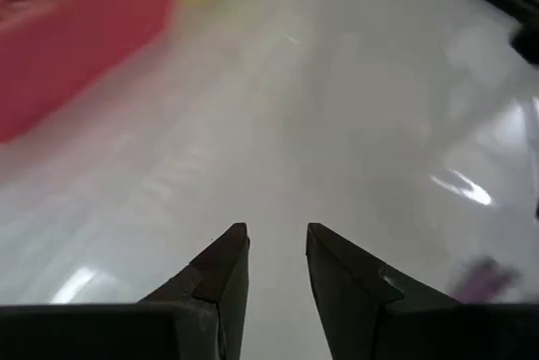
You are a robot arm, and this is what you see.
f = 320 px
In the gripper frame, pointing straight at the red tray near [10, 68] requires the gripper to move up.
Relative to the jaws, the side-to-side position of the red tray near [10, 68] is 0.116m to the left.
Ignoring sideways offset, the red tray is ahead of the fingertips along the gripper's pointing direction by 0.054m.
